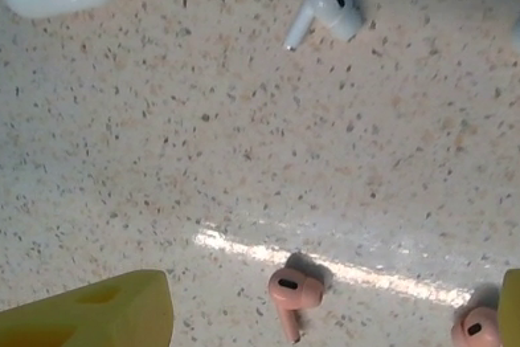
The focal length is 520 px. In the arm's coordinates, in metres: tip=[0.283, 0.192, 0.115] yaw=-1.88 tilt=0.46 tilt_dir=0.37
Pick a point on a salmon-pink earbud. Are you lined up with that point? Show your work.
Salmon-pink earbud: pixel (475, 335)
Where the gripper would land: (417, 167)
Gap right in the image: about 0.022 m
Gap up in the image: about -0.057 m
Image right, in the arm's axes = (cos(yaw), sin(yaw)) = (cos(-1.88), sin(-1.88)) = (-0.304, -0.953)
Image up, in the arm's axes = (-sin(yaw), cos(yaw)) = (0.953, -0.304)
Move = gap right * image right + gap up * image up = 0.022 * (-0.304, -0.953) + (-0.057) * (0.953, -0.304) = (-0.061, -0.004) m
Target = tip + move = (0.283, 0.192) + (-0.061, -0.004) = (0.222, 0.188) m
Distance to move = sqrt((-0.061)^2 + (-0.004)^2) = 0.061 m
Lined up (within 0.02 m)? 0.061 >= 0.02, so no
